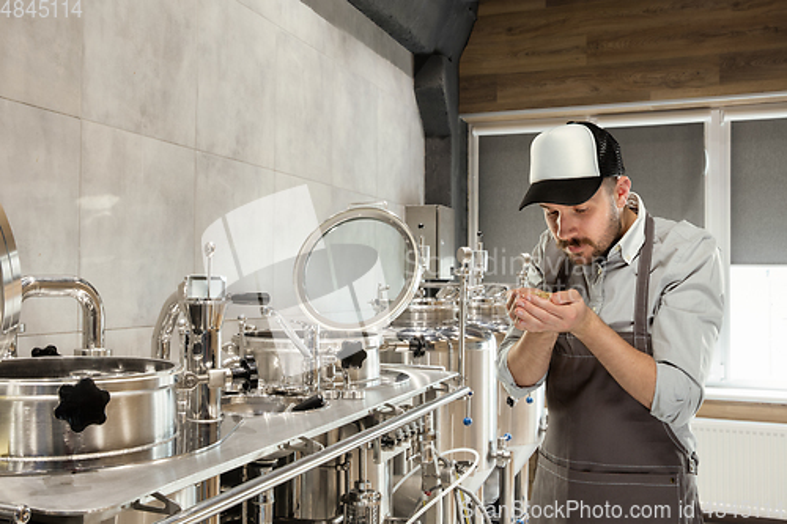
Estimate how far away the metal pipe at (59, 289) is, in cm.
134.1
